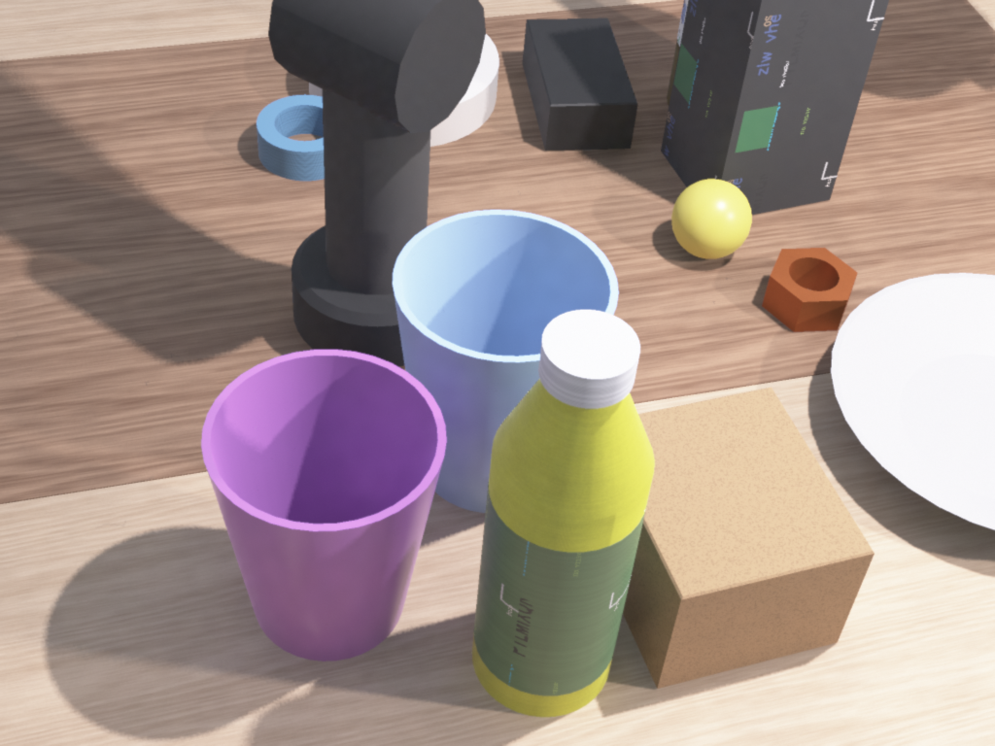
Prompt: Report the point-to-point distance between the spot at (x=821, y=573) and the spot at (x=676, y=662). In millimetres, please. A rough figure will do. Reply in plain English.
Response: It comes to 64 millimeters.

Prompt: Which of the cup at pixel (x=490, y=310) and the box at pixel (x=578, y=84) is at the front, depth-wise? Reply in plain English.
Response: Should be the cup.

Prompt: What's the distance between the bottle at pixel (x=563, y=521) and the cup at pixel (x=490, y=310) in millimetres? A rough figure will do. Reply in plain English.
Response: About 173 millimeters, straight-line.

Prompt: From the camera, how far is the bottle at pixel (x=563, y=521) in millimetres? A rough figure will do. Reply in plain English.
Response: Roughly 458 millimeters from the viewpoint.

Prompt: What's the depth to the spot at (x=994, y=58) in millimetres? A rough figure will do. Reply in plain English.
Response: That's 884 millimeters.

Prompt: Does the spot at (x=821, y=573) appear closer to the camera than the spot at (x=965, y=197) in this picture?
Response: yes

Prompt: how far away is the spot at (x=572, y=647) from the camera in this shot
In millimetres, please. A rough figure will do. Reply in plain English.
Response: 510 millimeters from the camera.

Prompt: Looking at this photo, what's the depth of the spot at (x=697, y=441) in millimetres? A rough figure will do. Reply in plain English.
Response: 564 millimeters from the camera.

